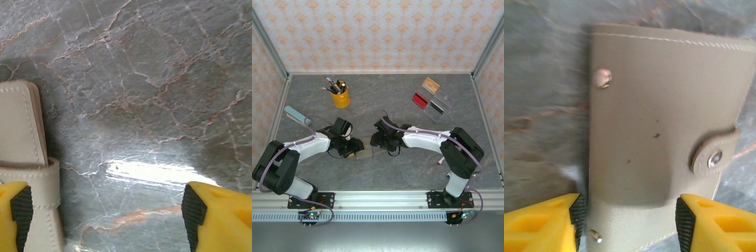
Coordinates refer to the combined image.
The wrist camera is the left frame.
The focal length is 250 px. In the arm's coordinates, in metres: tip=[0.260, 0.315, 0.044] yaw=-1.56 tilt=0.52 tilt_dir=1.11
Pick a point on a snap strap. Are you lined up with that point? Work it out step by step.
Snap strap: at (37, 181)
Going straight down, the gripper lands at: (133, 161)
Gap right in the picture ≈ -0.040 m
Gap up in the picture ≈ -0.010 m
Picture right, in the arm's axes = (cos(yaw), sin(yaw)) = (cos(-1.56), sin(-1.56)) = (0.011, -1.000)
Picture up, in the arm's axes = (-sin(yaw), cos(yaw)) = (1.000, 0.011)
Move = gap right × picture right + gap up × picture up = -0.040 × (0.011, -1.000) + (-0.010) × (1.000, 0.011) = (-0.010, 0.040) m
Goal = tip + move = (0.260, 0.315) + (-0.010, 0.040) = (0.250, 0.355) m
Length of the move = √((-0.010)² + 0.040²) = 0.041 m
Lined up (within 0.02 m)? 0.041 ≥ 0.02, so no
